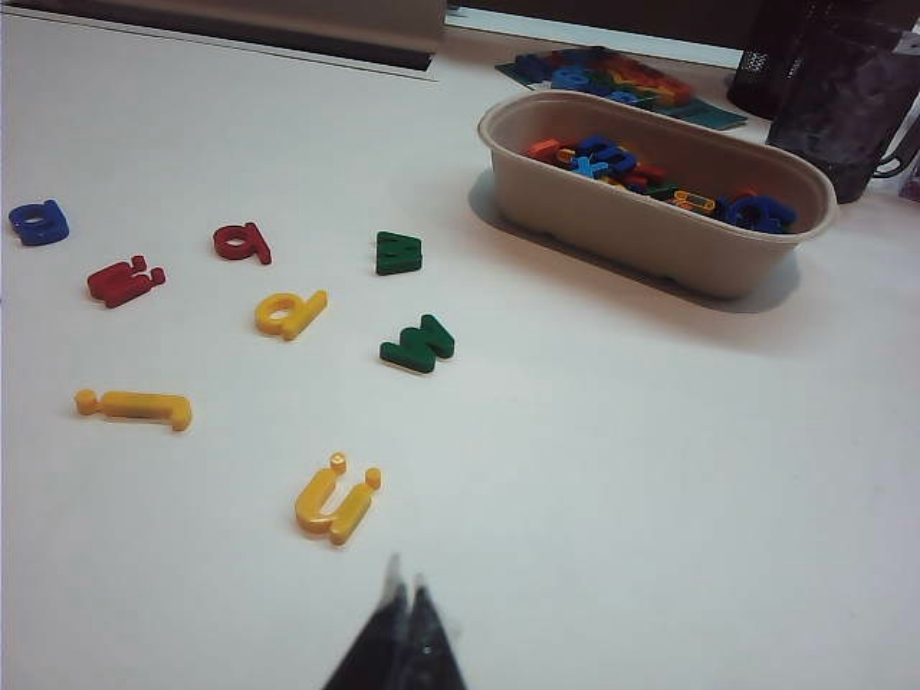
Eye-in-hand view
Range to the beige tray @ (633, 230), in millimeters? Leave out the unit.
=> 327
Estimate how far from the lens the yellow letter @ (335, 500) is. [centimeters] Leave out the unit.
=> 22
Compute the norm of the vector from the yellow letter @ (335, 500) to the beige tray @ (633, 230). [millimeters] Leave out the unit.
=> 198
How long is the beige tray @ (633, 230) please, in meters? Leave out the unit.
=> 0.16
